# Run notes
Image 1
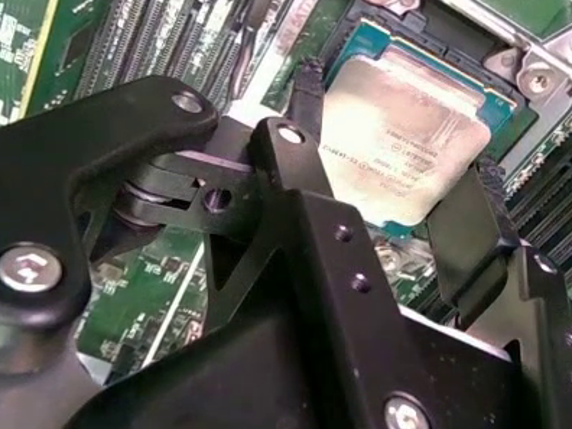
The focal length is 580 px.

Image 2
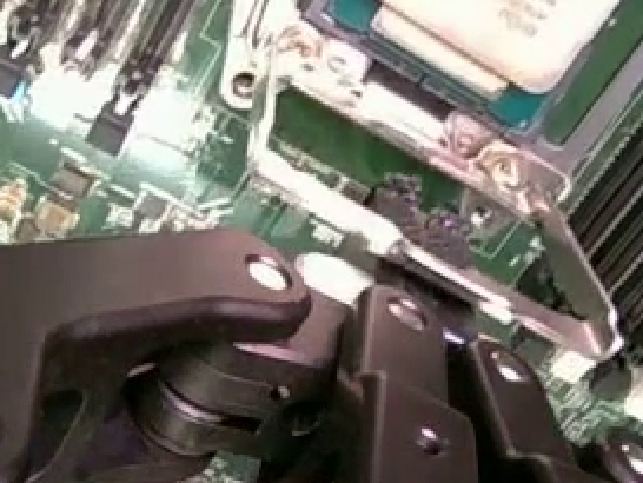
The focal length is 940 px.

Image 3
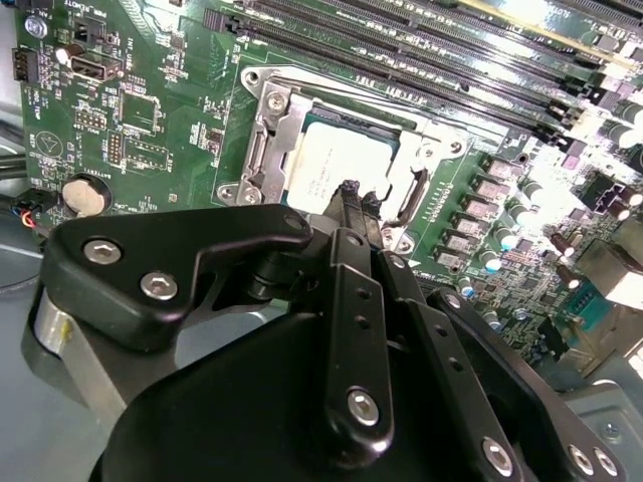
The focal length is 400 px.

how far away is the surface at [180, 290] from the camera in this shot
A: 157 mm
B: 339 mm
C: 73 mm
C

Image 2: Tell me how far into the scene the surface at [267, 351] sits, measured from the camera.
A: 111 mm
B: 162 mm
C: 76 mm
A

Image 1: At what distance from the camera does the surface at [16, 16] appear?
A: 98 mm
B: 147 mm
B

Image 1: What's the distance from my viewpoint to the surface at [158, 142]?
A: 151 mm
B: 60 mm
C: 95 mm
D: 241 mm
C

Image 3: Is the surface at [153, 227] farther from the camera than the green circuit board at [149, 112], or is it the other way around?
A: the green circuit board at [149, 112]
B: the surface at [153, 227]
A

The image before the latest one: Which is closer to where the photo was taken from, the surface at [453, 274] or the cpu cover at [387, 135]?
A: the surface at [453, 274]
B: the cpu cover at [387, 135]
A

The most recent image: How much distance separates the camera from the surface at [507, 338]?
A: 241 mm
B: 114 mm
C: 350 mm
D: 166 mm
A

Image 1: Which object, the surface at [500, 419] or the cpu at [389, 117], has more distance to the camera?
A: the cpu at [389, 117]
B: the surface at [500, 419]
A

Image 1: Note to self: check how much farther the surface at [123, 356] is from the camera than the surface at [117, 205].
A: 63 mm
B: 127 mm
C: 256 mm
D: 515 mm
B

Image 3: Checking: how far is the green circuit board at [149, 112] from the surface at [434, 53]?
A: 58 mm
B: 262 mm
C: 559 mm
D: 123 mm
D

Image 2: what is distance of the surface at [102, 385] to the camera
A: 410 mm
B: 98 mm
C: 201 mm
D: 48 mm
B

